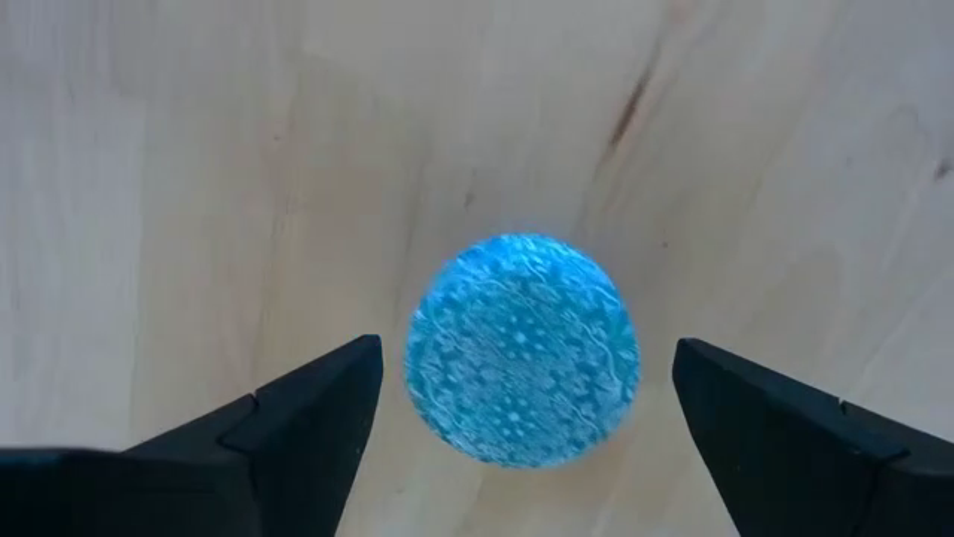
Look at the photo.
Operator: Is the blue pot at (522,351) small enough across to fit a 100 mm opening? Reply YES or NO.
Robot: YES
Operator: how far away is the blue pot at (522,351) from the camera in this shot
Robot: 11.3 cm
